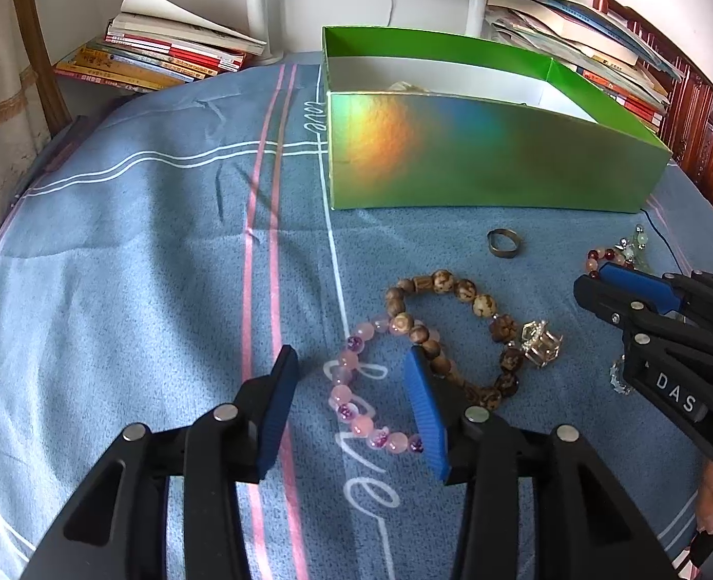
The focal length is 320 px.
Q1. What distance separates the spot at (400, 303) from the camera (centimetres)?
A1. approx. 13.6 cm

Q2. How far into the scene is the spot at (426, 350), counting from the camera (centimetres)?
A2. approx. 12.5 cm

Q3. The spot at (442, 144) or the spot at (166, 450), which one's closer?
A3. the spot at (166, 450)

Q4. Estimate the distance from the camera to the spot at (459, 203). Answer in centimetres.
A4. approx. 17.8 cm

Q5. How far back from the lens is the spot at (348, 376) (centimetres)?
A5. approx. 12.5 cm

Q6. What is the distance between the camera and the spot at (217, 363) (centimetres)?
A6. approx. 12.4 cm

